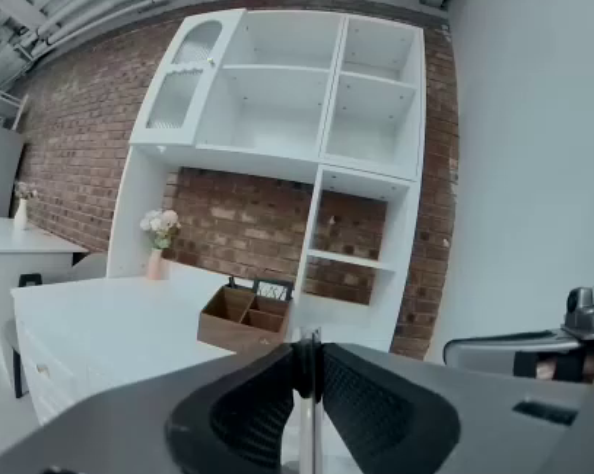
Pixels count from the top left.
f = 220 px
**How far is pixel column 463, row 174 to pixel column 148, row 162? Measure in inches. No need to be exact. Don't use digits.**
fifty-three inches

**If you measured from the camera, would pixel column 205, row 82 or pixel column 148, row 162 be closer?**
pixel column 205, row 82

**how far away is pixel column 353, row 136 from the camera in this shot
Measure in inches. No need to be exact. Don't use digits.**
thirty-four inches

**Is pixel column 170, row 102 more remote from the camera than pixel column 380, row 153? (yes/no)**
no

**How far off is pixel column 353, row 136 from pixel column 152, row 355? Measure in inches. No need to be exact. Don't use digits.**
thirty-nine inches

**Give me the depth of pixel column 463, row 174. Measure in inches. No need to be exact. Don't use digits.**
thirty-two inches

